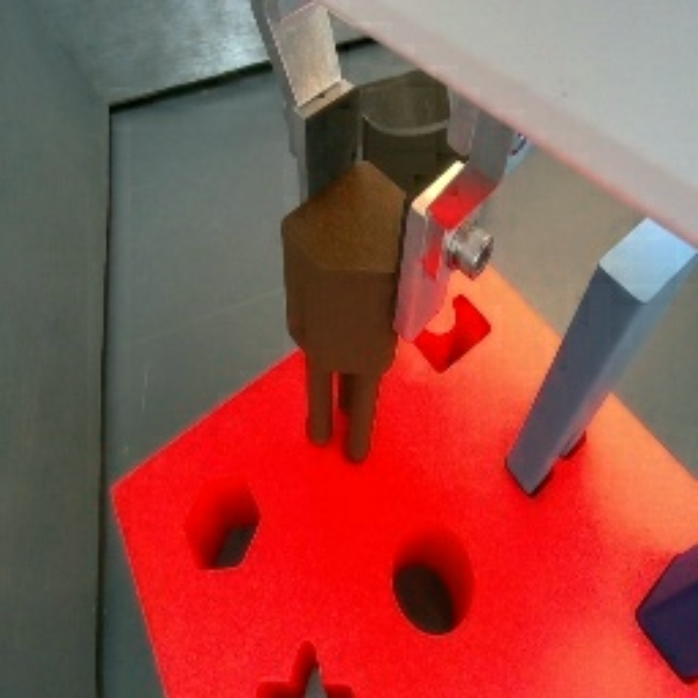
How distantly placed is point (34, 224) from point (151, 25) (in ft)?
0.776

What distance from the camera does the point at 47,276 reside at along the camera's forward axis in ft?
0.961

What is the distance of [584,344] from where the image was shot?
139 mm

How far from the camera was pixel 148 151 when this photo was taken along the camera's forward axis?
1.379 ft

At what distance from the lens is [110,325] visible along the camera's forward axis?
1.047ft

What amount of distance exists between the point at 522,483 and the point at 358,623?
0.291 ft

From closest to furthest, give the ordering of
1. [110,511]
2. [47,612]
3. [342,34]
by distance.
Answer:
[47,612] < [110,511] < [342,34]

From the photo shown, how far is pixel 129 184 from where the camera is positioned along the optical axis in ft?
1.302

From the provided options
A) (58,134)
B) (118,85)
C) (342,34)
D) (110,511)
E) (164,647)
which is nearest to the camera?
(164,647)

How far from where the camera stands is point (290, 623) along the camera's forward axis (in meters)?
0.177

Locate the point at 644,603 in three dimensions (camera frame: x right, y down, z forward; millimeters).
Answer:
(123, 76, 170)

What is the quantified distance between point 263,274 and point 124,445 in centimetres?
13.6

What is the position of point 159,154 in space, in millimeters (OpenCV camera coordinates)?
(-178, -146, 417)

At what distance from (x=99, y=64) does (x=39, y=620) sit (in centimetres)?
41.3

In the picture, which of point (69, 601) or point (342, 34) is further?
point (342, 34)

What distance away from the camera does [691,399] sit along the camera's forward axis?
27.3 centimetres

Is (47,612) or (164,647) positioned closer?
(164,647)

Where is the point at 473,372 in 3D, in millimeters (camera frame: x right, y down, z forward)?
(71, 8, 229)

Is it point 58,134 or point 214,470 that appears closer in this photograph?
point 214,470

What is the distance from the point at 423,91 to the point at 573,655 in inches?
14.30

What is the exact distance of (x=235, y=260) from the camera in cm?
34.6

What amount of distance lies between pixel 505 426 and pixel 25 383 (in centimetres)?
27.1

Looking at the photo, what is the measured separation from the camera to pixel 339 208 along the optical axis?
13.8cm
